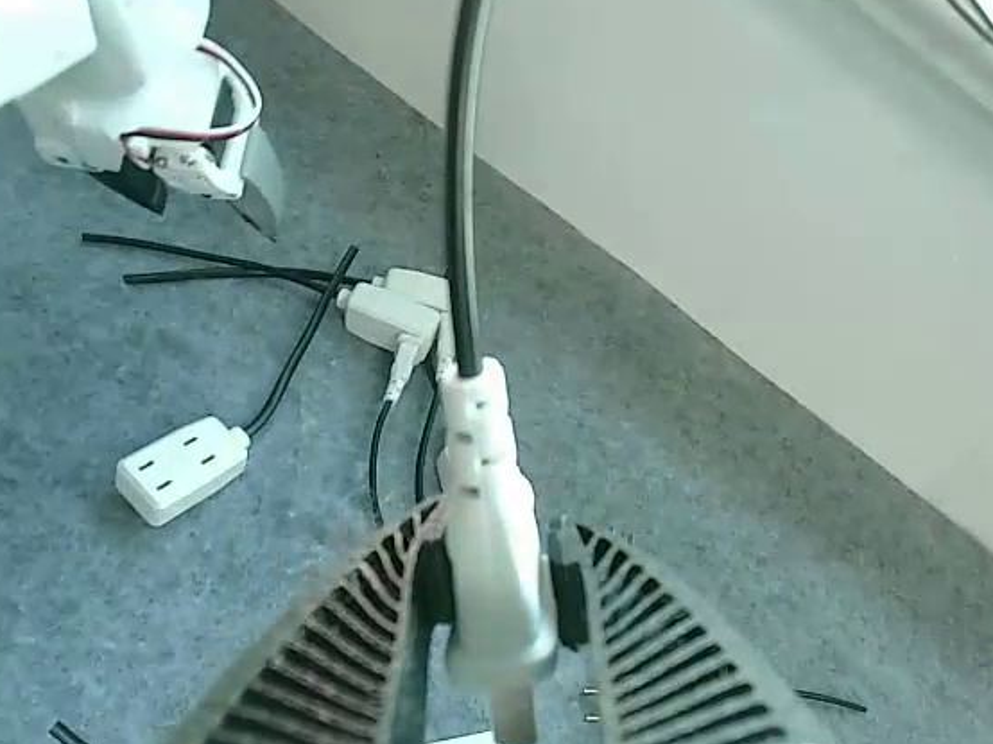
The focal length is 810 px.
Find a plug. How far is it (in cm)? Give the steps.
Position in the image: (172, 474)
Edges: (166, 436), (204, 497)
Span in the image = sqrt((204 - 166)**2 + (497 - 436)**2) = 72 px
Real span ~ 3.4 cm
Depth = focal length * real span / span in the image = 810 * 3.4 / 72 = 38.2 cm
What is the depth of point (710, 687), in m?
0.087
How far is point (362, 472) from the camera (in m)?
0.418
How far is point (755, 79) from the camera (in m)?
0.489
